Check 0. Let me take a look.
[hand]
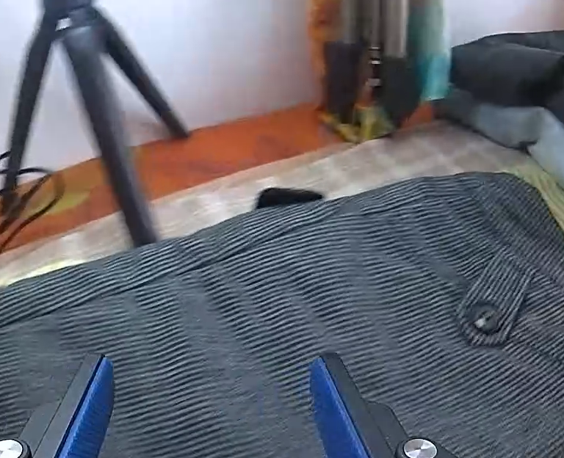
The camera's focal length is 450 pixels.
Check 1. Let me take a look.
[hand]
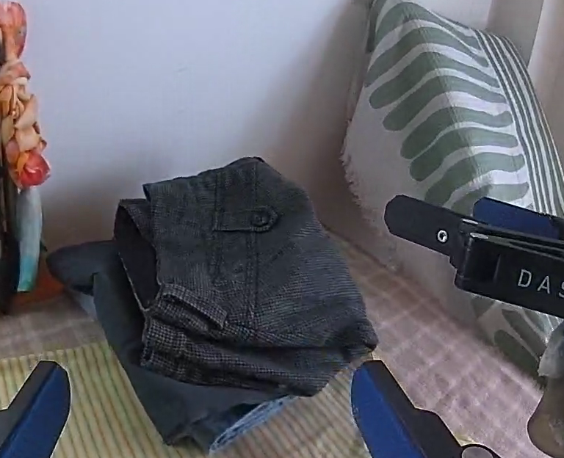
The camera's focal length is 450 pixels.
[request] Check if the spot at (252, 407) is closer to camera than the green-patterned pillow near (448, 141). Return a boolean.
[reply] True
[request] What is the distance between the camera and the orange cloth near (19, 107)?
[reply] 34.2cm
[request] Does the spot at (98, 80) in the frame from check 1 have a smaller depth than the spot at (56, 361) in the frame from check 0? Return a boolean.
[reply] False
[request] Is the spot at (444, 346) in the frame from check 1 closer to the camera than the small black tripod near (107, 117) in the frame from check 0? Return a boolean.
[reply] False
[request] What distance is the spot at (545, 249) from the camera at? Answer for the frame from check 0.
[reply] 24.5cm
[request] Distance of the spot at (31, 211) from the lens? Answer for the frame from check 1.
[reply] 38.9cm
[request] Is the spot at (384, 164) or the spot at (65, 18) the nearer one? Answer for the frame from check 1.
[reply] The spot at (65, 18)
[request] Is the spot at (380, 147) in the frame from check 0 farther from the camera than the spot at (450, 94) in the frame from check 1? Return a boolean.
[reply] False
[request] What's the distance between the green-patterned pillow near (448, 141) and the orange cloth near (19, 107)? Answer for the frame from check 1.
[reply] 54.1cm
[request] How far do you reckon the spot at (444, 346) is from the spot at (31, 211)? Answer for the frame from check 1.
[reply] 51.3cm
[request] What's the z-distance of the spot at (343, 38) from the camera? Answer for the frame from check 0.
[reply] 34.3cm
